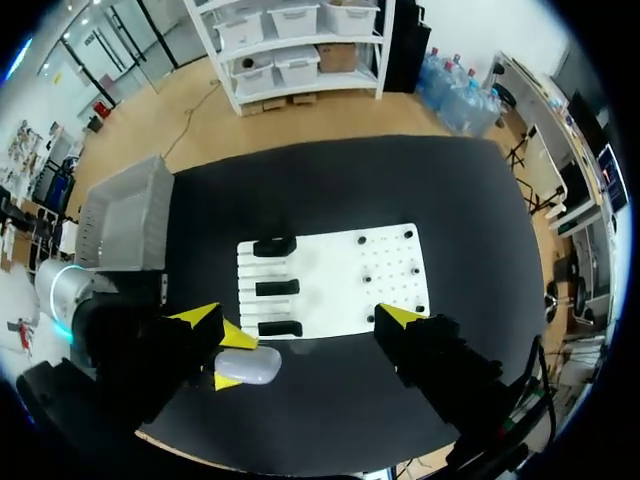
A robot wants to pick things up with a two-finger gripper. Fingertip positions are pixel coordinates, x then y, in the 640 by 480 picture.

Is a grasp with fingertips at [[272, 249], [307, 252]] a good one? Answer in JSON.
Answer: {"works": false, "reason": "finger_hits_object"}

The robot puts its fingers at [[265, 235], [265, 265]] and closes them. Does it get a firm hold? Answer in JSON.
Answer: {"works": true}

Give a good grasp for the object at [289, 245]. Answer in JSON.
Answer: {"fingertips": [[276, 265], [277, 234]]}

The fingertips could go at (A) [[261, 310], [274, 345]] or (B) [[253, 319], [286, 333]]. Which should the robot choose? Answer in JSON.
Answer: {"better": "A", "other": "finger_hits_object"}

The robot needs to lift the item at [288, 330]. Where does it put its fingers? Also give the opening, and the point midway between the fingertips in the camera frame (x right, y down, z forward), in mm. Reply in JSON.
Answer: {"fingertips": [[282, 313], [284, 340]], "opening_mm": 42, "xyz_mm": [-35, 137, 285]}

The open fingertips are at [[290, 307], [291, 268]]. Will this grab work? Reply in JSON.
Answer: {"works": true}

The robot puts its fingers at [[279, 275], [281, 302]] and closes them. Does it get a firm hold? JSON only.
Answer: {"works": true}

